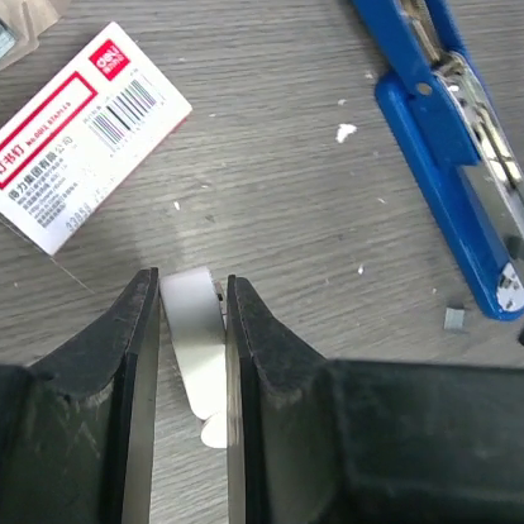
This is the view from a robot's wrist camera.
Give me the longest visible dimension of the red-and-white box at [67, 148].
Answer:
It's 68 mm long.
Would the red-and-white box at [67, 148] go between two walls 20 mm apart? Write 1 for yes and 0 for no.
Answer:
0
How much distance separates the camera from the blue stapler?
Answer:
The depth is 202 mm.
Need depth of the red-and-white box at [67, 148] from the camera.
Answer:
The depth is 155 mm.
